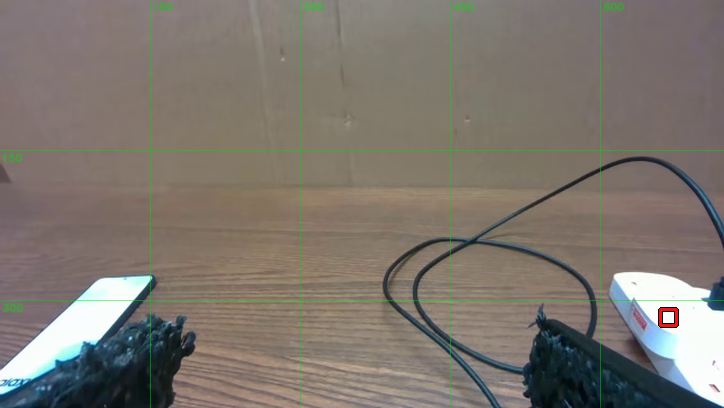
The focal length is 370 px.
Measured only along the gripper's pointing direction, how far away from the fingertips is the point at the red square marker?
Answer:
0.136 m
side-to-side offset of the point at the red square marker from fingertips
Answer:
0.224 m to the right
